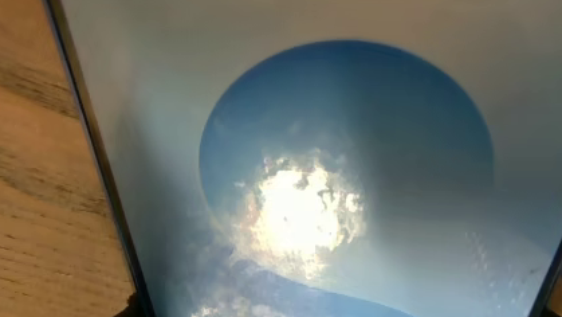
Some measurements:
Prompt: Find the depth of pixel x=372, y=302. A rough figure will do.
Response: 77 mm

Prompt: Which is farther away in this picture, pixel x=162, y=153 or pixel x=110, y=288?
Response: Pixel x=110, y=288

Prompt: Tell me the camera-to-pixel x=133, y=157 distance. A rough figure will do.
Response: 70 mm

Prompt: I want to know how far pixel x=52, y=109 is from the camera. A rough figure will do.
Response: 71 mm

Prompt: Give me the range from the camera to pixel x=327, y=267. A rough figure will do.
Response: 74 mm

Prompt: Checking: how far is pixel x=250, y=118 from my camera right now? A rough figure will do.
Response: 63 mm

